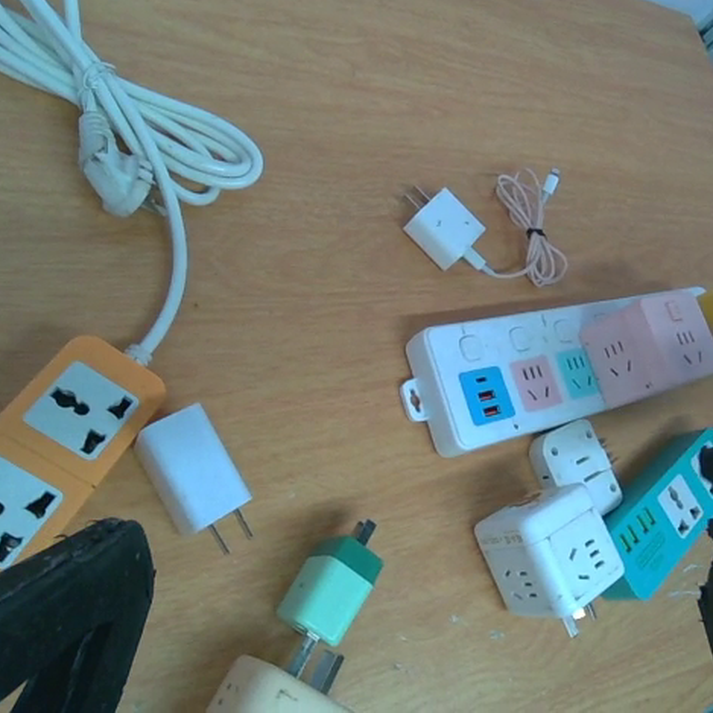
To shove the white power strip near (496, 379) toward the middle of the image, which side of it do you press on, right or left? right
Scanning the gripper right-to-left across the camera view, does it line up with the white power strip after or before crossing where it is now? before
